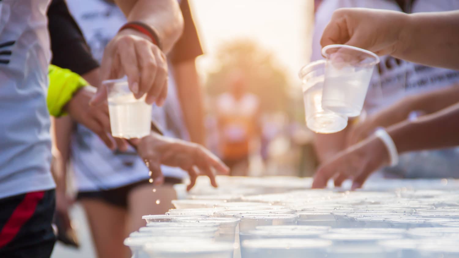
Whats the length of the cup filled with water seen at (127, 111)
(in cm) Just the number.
8.2

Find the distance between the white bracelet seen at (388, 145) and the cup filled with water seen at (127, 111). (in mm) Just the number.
433

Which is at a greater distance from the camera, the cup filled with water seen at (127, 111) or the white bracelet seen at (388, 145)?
white bracelet

